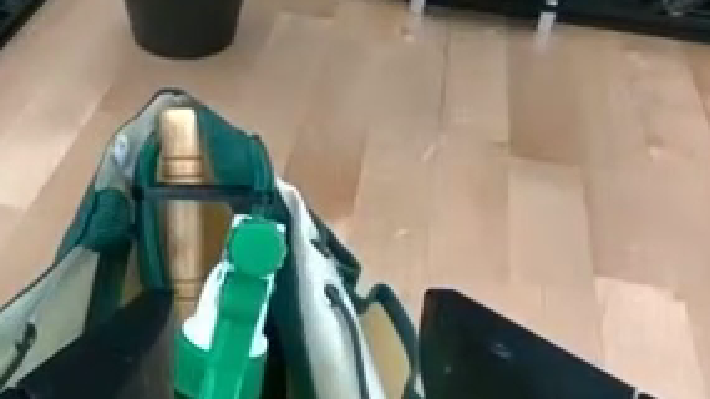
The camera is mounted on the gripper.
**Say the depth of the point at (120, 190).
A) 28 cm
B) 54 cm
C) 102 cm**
A

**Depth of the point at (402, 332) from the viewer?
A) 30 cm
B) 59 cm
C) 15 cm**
A

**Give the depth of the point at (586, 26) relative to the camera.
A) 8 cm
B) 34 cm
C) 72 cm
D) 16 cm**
C

